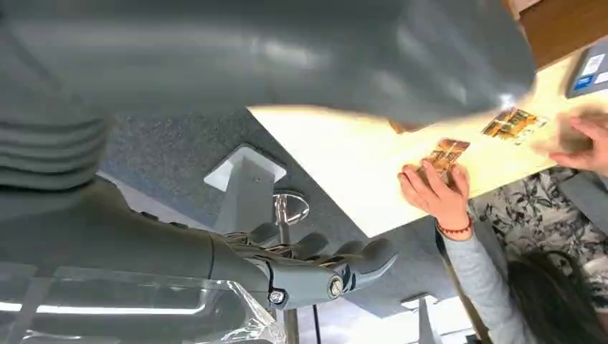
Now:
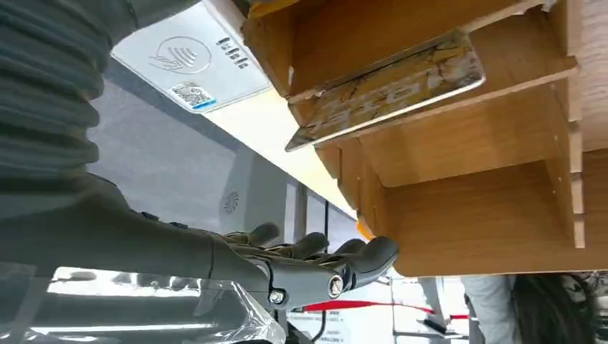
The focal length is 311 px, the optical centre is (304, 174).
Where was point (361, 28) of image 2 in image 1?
out of view
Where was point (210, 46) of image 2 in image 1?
out of view
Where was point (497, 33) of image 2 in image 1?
out of view
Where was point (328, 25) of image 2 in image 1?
out of view
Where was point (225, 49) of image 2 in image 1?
out of view
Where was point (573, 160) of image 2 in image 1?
out of view
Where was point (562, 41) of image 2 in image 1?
out of view
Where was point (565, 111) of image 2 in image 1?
out of view
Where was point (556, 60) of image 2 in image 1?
out of view
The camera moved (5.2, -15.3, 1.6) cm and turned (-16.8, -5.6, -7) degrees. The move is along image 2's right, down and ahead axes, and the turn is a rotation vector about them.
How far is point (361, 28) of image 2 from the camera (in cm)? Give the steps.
Same point in image 1: out of view, so can't triangulate
Depth ≈ 12.3 cm
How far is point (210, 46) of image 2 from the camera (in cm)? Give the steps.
Same point in image 1: out of view, so can't triangulate
Depth ≈ 17.4 cm
